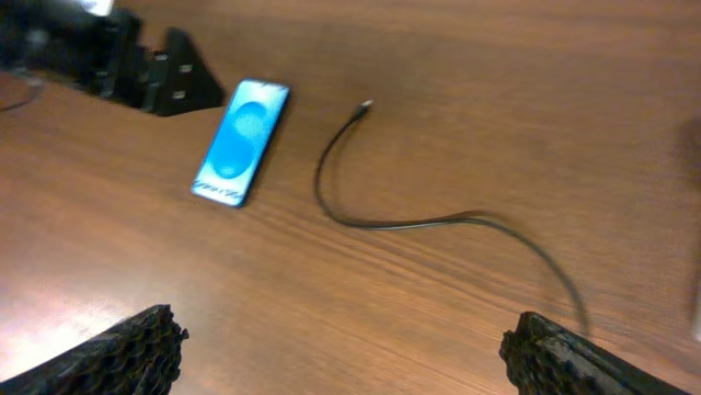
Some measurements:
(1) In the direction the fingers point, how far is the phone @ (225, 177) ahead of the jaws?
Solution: 31.7 cm
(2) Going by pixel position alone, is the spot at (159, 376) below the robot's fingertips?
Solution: Yes
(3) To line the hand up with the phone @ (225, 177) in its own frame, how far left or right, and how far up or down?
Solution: Left: 14.6 cm, then down: 8.2 cm
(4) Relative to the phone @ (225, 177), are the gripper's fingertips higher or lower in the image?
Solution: Lower
